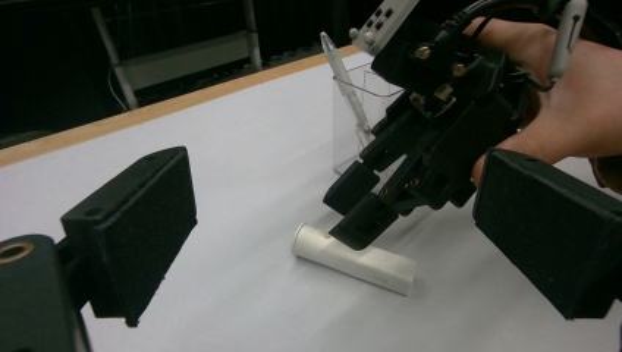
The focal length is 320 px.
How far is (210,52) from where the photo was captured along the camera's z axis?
1830 mm

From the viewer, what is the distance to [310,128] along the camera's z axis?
1.363 feet

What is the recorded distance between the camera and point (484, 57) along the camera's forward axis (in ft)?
0.545

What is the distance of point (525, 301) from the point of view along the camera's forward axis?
0.711ft

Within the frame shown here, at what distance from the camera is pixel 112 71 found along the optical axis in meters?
1.567

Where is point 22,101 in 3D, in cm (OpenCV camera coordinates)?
(-137.4, -35.5, 150.6)

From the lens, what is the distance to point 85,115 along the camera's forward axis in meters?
1.616

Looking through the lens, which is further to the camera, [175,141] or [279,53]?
[279,53]

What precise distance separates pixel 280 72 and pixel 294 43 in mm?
2233

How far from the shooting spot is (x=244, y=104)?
1.577 feet

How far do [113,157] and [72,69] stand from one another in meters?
1.498

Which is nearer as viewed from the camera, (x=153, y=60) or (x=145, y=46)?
(x=153, y=60)

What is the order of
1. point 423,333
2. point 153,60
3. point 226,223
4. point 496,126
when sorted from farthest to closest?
point 153,60 > point 226,223 > point 423,333 > point 496,126

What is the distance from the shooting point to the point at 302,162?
35.7cm

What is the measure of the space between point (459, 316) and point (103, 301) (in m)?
0.214

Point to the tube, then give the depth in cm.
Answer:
[367,263], 22.6 cm

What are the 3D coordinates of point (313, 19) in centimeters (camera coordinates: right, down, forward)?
(1.8, -132.2, 268.1)

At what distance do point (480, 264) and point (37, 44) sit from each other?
1.882 meters
